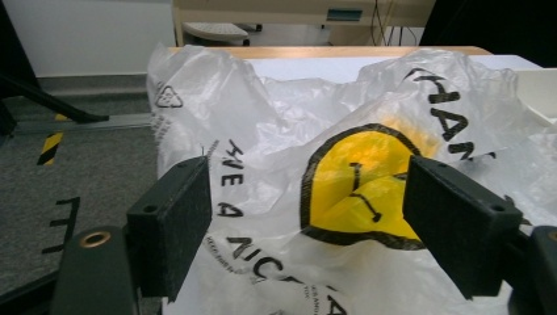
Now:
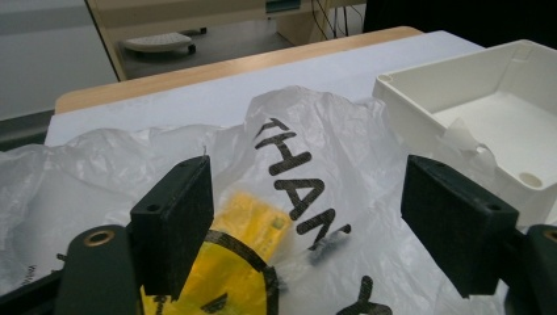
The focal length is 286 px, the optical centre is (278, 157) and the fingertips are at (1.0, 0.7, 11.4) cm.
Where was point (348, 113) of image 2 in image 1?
[485, 74]
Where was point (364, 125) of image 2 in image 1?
[497, 86]
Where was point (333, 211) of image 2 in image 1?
[472, 145]
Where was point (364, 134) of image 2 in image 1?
[496, 94]
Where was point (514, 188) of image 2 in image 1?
out of view
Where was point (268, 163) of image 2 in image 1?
[428, 92]
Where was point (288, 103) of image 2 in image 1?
[430, 57]
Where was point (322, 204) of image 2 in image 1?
[465, 136]
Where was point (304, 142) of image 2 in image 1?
[453, 85]
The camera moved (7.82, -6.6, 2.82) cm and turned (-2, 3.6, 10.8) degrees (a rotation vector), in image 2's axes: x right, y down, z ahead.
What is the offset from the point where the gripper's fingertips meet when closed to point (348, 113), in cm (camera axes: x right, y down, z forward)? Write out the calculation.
Same point in image 1: (485, 74)
Lens distortion: small
Corrected for the turn = (485, 74) rotated by (2, -3.6, -10.8) degrees = (442, 32)
Shift in x = 442 − 348 = 94 px
Pixels from centre = 442 − 278 = 164 px
Depth = (focal length × move right − pixels from centre × move ahead) ÷ shift = (286 × 7.82 − 164 × 2.82) ÷ 94 = (2236.52 − 462.48) ÷ 94 = 1774.04 ÷ 94 = 18.9 cm
Right of the camera = (x − centre x) × depth ÷ focal length = (348 − 278) × 18.9 ÷ 286 = 4.6 cm
Down from the camera = (y − centre y) × depth ÷ focal length = (113 − 157) × 18.9 ÷ 286 = -2.9 cm
From the fingertips = (right, down, depth) − fingertips = (4.6, -2.9, 18.9) − (1.0, 0.7, 11.4) = (3.6, -3.6, 7.5) cm
Between the fingers? no
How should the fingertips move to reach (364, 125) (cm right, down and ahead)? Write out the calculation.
Same point in image 1: (497, 86)
Lens distortion: small
Corrected for the turn = (497, 86) rotated by (2, -3.6, -10.8) degrees = (455, 42)
Shift in x = 455 − 364 = 91 px
Pixels from centre = 455 − 278 = 177 px
Depth = (focal length × move right − pixels from centre × move ahead) ÷ shift = (286 × 7.82 − 177 × 2.82) ÷ 91 = (2236.52 − 499.14) ÷ 91 = 1737.38 ÷ 91 = 19.1 cm
Right of the camera = (x − centre x) × depth ÷ focal length = (364 − 278) × 19.1 ÷ 286 = 5.7 cm
Down from the camera = (y − centre y) × depth ÷ focal length = (125 − 157) × 19.1 ÷ 286 = -2.1 cm
From the fingertips = (right, down, depth) − fingertips = (5.7, -2.1, 19.1) − (1.0, 0.7, 11.4) = (4.7, -2.8, 7.7) cm
Between the fingers? no
